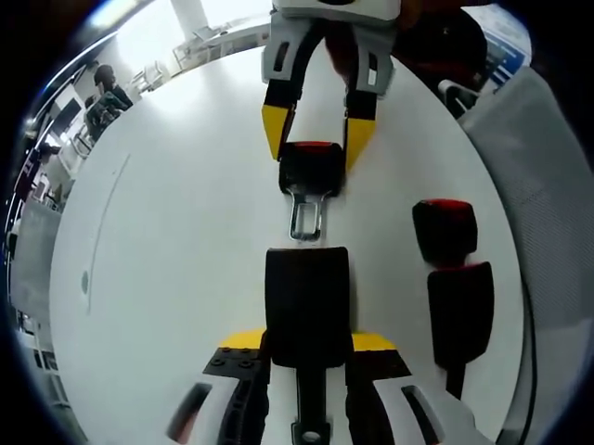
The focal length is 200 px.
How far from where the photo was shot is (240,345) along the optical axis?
0.081m

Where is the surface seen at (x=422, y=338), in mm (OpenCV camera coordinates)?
(87, 77, 112)

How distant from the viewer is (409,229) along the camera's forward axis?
0.461ft

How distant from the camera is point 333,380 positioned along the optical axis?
0.109 m

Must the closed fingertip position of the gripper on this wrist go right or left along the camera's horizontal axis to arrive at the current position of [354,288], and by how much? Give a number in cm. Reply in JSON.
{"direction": "right", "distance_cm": 3.1}

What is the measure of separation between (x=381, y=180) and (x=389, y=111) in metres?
0.115

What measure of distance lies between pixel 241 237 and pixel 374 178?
0.400 feet

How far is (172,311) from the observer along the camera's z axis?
0.437 ft

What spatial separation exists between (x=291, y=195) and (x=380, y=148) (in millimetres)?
101

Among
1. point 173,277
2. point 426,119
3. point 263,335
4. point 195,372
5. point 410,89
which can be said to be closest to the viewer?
point 263,335

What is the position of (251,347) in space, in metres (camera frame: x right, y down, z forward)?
(-0.026, 0.053, 0.081)

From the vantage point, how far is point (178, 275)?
143 millimetres

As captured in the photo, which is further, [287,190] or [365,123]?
[287,190]

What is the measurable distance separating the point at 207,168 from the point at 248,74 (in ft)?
0.778

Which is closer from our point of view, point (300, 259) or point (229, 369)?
point (229, 369)

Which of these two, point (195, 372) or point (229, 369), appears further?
point (195, 372)

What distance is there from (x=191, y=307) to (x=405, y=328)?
0.165m

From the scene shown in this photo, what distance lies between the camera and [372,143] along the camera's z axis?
173 millimetres

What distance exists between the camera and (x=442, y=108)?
19.6cm

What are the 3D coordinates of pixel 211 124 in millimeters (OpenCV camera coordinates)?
(-123, -146, 208)

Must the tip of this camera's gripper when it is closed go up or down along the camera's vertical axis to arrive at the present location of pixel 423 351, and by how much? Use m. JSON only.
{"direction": "down", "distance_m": 0.029}

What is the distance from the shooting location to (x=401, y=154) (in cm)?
16.6

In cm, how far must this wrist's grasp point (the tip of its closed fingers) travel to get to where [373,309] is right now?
4.6

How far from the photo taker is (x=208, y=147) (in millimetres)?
191

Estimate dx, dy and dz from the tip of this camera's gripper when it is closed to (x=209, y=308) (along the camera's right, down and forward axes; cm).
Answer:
(-7.7, -0.2, 1.7)

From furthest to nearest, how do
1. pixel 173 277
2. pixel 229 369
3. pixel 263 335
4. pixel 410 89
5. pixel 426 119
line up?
pixel 410 89 > pixel 426 119 > pixel 173 277 > pixel 263 335 > pixel 229 369

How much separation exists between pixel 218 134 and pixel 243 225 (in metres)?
0.133
